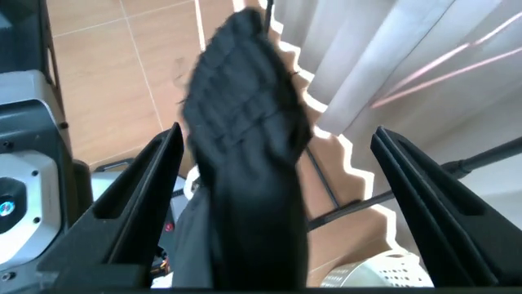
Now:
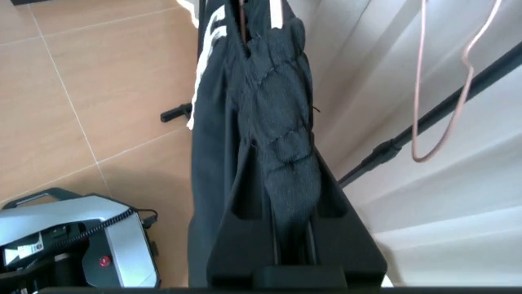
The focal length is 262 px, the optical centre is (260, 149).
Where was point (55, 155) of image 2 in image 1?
[132, 127]
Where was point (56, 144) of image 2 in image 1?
[133, 117]
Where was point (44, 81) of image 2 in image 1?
[126, 59]
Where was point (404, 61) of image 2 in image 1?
[493, 65]
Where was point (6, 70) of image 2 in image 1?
[97, 49]
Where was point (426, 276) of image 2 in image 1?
out of view
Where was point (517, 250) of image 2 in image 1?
out of view
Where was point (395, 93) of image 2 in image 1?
[475, 99]
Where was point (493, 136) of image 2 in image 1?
out of view
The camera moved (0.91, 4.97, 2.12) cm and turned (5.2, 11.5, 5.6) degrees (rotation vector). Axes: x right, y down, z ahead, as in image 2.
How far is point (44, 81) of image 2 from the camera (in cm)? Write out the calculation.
In image 1: (126, 59)
Lens distortion: too large to triangulate
Depth by eye ≈ 124.9 cm
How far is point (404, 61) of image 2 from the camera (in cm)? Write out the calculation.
In image 1: (493, 65)
Lens distortion: too large to triangulate
Depth by eye ≈ 66.5 cm
